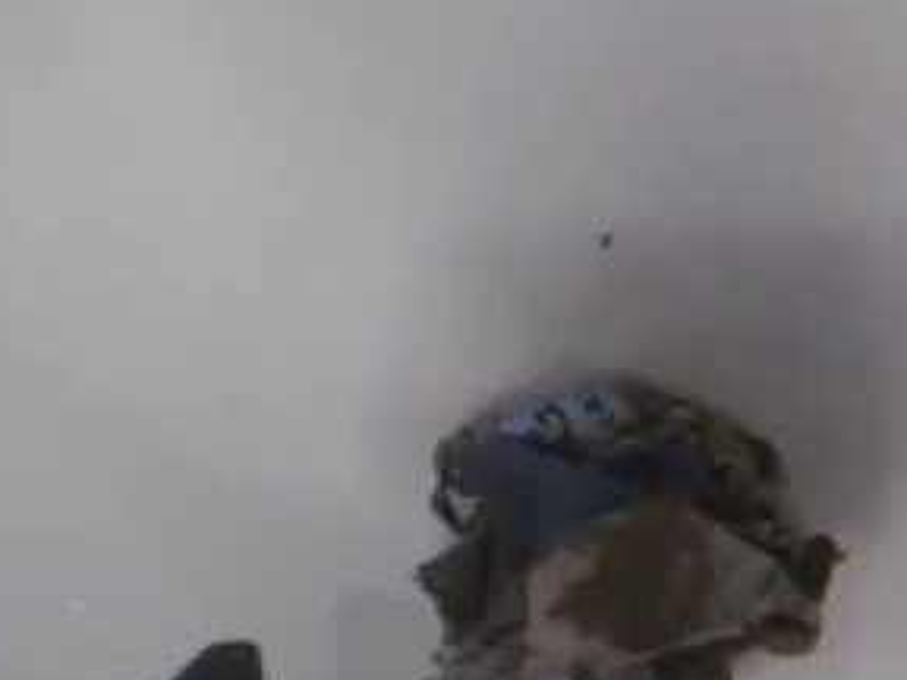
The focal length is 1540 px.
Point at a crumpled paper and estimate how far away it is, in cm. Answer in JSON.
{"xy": [615, 612], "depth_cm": 12.3}
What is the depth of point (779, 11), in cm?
13.4
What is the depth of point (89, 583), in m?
0.144
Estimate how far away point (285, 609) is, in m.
0.145
